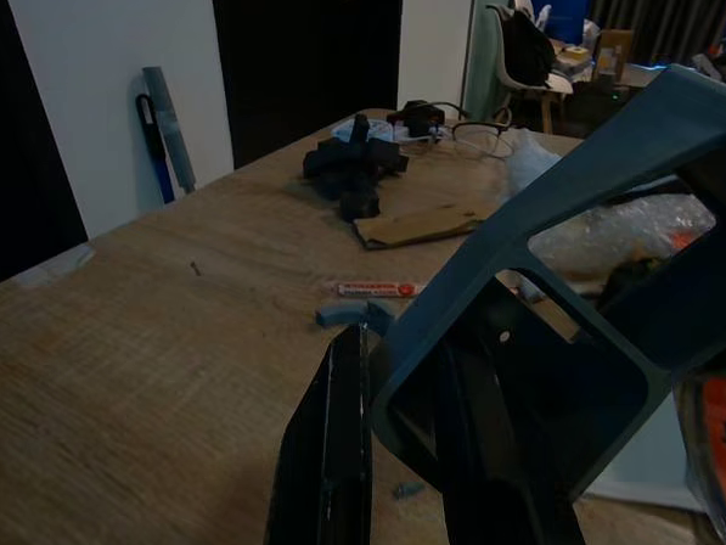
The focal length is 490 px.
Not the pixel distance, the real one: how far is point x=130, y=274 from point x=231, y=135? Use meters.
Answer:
About 0.711 m, straight-line.
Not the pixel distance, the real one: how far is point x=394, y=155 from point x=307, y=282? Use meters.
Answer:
About 0.197 m, straight-line.
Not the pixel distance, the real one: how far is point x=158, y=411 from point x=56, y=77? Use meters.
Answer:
About 0.626 m, straight-line.
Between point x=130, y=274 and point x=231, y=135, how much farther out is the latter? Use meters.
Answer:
0.647 m behind.
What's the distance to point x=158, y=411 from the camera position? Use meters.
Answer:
Roughly 0.237 m from the viewpoint.
